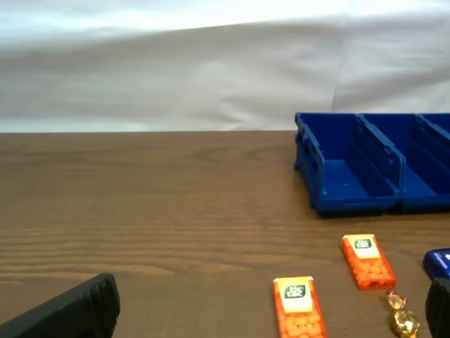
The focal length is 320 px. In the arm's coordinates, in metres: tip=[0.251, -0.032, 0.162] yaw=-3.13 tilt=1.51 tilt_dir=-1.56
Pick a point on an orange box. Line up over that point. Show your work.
Orange box: pixel (300, 312)
Spot straight below the gripper: below the image
Gap right in the image ≈ 0.030 m
Gap up in the image ≈ 0.114 m
Image right, in the arm's axes = (cos(yaw), sin(yaw)) = (cos(-3.13), sin(-3.13)) = (-1.000, -0.012)
Image up, in the arm's axes = (-sin(yaw), cos(yaw)) = (0.012, -1.000)
Move = gap right * image right + gap up * image up = 0.030 * (-1.000, -0.012) + 0.114 * (0.012, -1.000) = (-0.029, -0.114) m
Goal = tip + move = (0.251, -0.032) + (-0.029, -0.114) = (0.222, -0.146) m
Distance to move = sqrt((-0.029)^2 + (-0.114)^2) = 0.118 m
Already lined up (within 0.02 m)? 0.118 >= 0.02, so no
